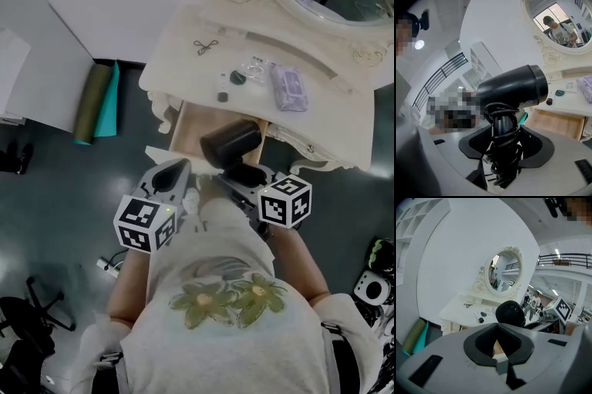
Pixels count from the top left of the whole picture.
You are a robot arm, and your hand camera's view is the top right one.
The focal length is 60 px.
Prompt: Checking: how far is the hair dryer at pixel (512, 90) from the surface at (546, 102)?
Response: About 11.1 inches.

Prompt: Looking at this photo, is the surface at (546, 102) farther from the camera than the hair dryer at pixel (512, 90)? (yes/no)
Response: yes

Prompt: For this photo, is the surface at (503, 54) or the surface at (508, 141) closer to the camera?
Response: Should be the surface at (508, 141).

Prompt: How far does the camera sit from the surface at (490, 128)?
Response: I'd estimate 3.6 inches.

